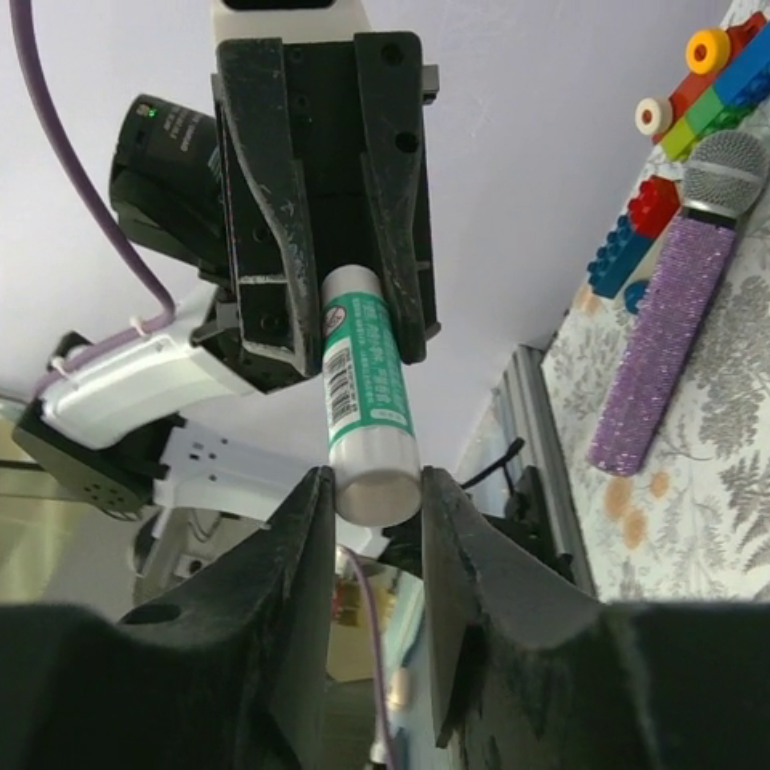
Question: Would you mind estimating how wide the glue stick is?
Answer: Around 1.7 centimeters.

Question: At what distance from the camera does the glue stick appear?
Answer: Around 14.1 centimeters.

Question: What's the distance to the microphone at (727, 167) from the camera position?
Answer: Around 42.9 centimeters.

